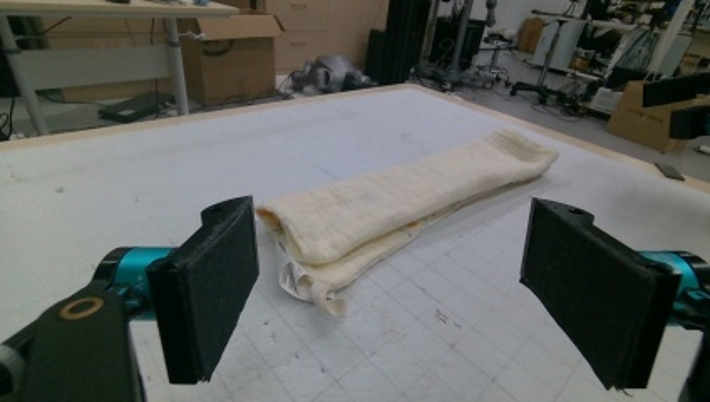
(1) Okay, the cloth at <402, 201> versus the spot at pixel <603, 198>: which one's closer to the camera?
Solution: cloth at <402, 201>
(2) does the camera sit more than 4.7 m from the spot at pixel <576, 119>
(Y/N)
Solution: N
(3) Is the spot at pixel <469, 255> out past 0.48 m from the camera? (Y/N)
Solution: N
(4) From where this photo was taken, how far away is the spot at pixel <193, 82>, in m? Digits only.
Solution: 2.23
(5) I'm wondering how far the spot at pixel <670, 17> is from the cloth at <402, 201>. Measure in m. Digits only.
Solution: 3.98
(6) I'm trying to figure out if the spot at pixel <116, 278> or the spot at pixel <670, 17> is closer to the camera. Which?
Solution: spot at pixel <116, 278>
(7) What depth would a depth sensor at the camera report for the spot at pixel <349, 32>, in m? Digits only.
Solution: 3.09
